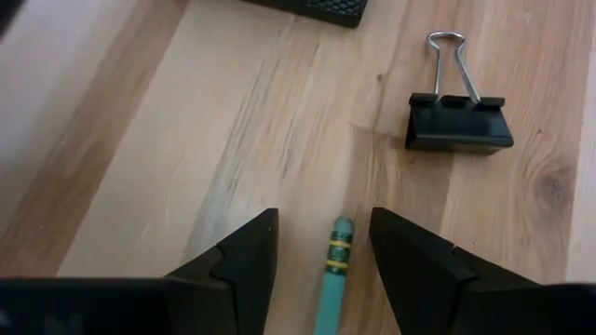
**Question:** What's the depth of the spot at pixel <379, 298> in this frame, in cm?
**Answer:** About 10.6cm.

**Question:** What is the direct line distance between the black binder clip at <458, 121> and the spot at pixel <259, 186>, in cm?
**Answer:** About 7.7cm.

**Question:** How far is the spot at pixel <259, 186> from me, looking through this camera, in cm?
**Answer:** About 11.8cm.

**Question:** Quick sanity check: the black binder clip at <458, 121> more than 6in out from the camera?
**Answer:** No.

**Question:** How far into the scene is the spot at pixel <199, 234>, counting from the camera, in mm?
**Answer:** About 114mm.

